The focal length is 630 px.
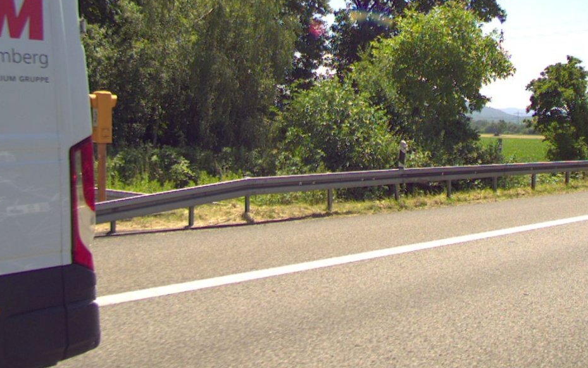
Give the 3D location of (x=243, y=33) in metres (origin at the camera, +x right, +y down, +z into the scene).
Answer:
(-2.40, -6.99, 29.90)

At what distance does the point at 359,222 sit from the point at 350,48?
29295 millimetres

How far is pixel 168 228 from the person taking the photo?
32.8 ft

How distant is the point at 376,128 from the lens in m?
16.7

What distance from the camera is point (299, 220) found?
36.2 ft

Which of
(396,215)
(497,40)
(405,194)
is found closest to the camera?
(396,215)

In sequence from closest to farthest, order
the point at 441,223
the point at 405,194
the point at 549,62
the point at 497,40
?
1. the point at 441,223
2. the point at 405,194
3. the point at 497,40
4. the point at 549,62

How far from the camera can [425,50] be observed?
1996 centimetres

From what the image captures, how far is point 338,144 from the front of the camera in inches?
626

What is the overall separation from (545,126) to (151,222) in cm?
2036

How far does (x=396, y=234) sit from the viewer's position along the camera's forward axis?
950 centimetres

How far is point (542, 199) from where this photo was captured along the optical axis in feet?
47.5

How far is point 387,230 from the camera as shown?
31.9 feet

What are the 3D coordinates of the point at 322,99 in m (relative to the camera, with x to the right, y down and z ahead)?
(0.76, -2.19, 16.64)

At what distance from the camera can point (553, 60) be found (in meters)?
26.5

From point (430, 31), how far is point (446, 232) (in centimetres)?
1136

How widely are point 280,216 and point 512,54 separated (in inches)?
551

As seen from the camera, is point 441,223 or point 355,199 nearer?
point 441,223

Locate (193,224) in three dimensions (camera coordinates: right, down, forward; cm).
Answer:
(-163, 63, 1040)

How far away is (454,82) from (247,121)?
11.1 metres

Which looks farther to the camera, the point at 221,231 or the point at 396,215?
the point at 396,215

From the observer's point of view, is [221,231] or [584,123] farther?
[584,123]

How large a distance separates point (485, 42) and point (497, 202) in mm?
8817
